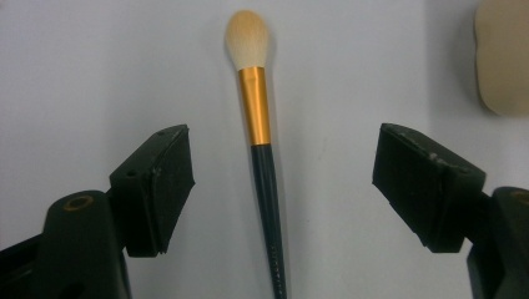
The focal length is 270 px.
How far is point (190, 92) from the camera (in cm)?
16.7
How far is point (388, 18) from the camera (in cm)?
17.2
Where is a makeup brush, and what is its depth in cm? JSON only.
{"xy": [247, 33], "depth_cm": 15.5}
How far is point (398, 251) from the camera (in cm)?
16.7
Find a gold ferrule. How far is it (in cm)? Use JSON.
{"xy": [252, 80], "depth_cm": 15.7}
